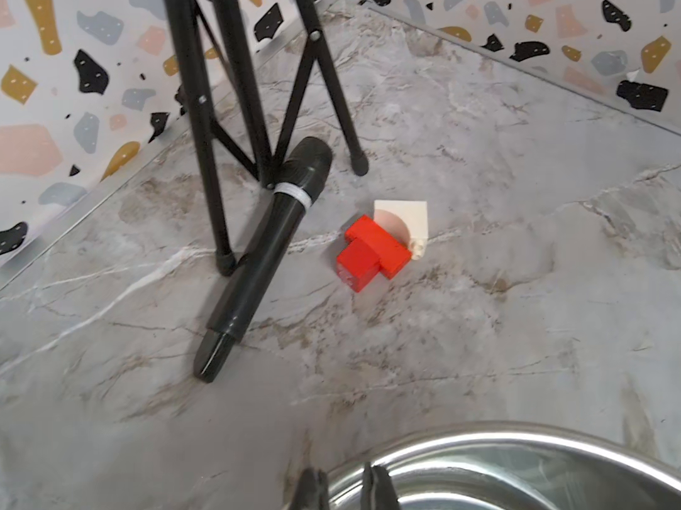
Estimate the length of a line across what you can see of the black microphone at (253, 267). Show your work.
Physical size ≈ 22.6 cm
Endpoints: (195, 375), (322, 141)
Size in the image = √((322 − 195)² + (375 − 141)²) = 266 px
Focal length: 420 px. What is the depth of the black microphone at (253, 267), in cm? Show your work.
Depth = focal length × physical size / size in the image = 420 × 22.6 / 266 = 35.7 cm
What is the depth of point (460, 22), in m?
0.604
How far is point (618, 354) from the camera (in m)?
0.348
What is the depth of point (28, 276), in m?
0.395
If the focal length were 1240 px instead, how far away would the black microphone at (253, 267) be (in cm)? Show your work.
Depth = focal length × physical size / size in the image = 1240 × 22.6 / 266 = 105.4 cm
